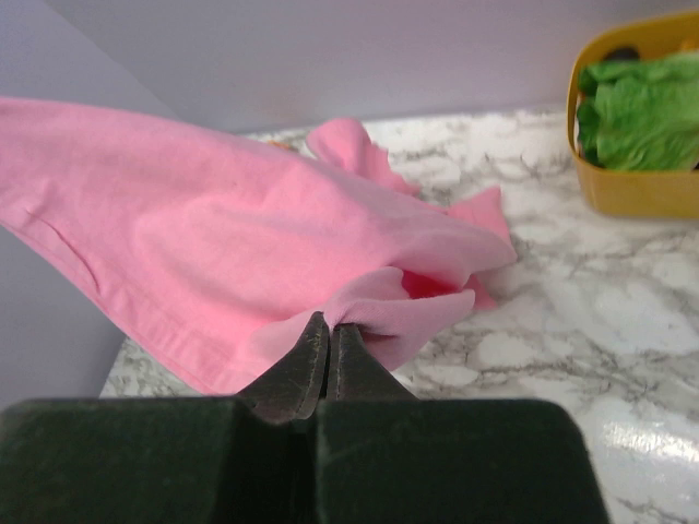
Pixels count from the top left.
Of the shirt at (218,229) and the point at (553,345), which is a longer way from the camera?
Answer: The point at (553,345).
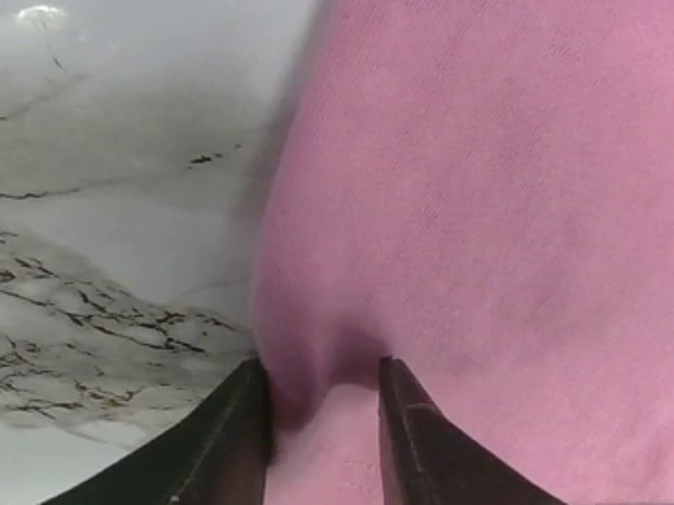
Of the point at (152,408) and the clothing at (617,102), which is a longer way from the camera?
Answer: The point at (152,408).
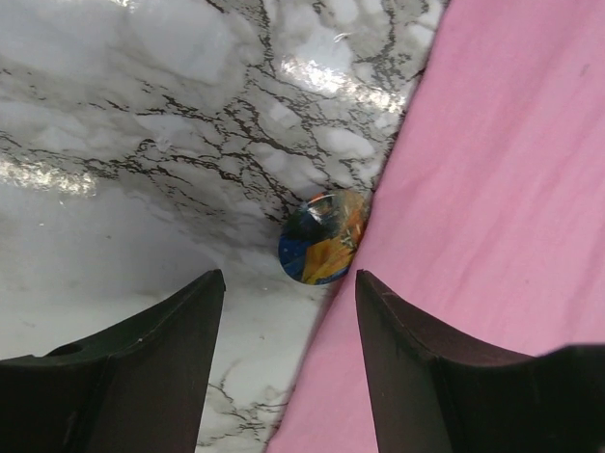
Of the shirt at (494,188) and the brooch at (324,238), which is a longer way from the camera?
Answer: The shirt.
